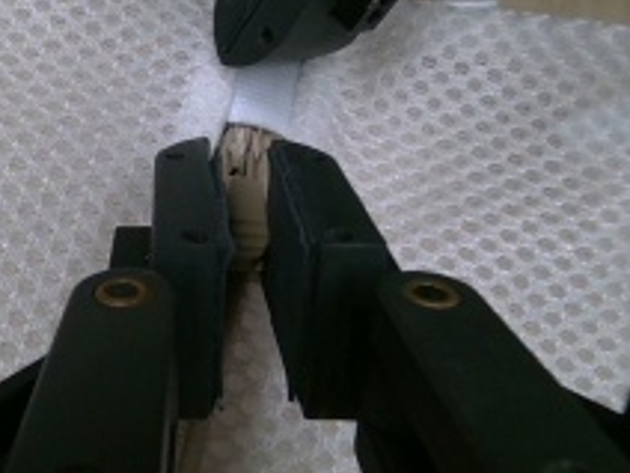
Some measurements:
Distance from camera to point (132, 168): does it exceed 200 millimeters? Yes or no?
No.
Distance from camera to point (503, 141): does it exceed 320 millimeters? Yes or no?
No.
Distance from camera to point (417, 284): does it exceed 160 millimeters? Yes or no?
No.
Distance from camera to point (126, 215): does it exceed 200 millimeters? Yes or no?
No.
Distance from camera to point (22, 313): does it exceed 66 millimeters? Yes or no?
Yes.
